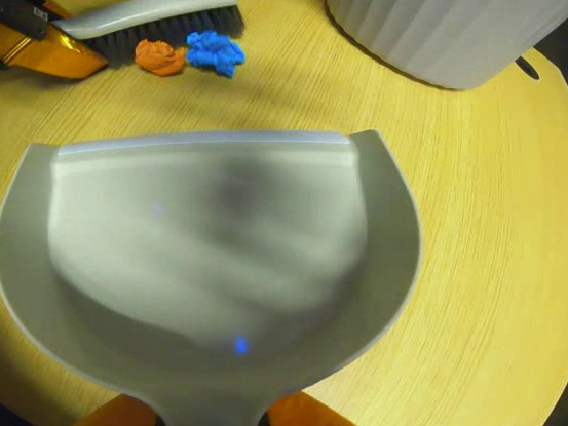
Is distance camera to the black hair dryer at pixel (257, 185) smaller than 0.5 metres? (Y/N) No black hair dryer in view.
Where in the image can you see the counter? (476, 268)
What distance separates point (9, 397) from the camera? ~0.12 metres.
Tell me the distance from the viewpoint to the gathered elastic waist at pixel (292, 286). Not in this picture.
What's the range from the camera to point (251, 9)? ~0.26 metres.
